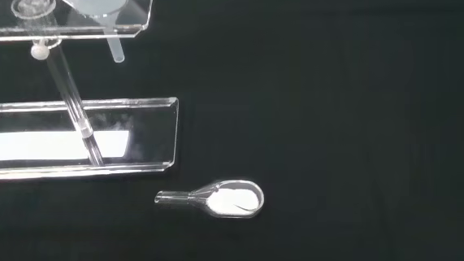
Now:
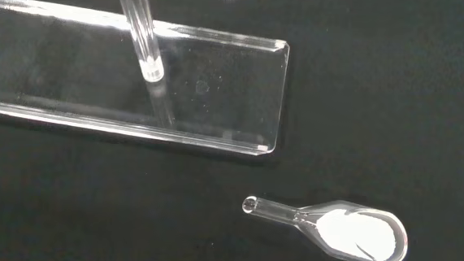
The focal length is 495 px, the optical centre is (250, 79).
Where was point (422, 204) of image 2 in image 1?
[275, 176]
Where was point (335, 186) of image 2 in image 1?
[217, 177]
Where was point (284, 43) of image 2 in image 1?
[175, 98]
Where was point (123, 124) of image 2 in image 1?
[68, 170]
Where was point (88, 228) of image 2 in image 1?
[51, 236]
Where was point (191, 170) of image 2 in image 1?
[118, 187]
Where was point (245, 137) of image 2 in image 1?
[152, 160]
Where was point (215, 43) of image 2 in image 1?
[127, 108]
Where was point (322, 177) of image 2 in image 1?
[208, 174]
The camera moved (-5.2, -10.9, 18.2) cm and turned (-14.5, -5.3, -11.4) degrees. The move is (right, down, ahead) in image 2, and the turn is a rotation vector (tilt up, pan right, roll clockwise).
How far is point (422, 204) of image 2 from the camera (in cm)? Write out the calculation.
Same point in image 1: (275, 176)
Lens distortion: small
Without the rotation = (275, 176) rotated by (14.5, 5.3, 11.4) degrees = (313, 58)
Parallax in y = 58 - 204 = -146 px
Pixels from centre = 58 - 79 = -21 px
Depth = (focal length · move down - pixels from centre · move ahead) / parallax = (495 · (-10.9) - (-21) · 18.2) / (-146) = (-5395.5 - (-382.2)) / (-146) = -5013.3 / (-146) = 34.3 cm
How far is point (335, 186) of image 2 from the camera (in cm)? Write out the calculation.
Same point in image 1: (217, 177)
Lens distortion: small
Without the rotation = (217, 177) rotated by (14.5, 5.3, 11.4) degrees = (257, 47)
Parallax in y = 47 - 186 = -139 px
Pixels from centre = 47 - 79 = -32 px
Depth = (focal length · move down - pixels from centre · move ahead) / parallax = (495 · (-10.9) - (-32) · 18.2) / (-139) = (-5395.5 - (-582.4)) / (-139) = -4813.1 / (-139) = 34.6 cm
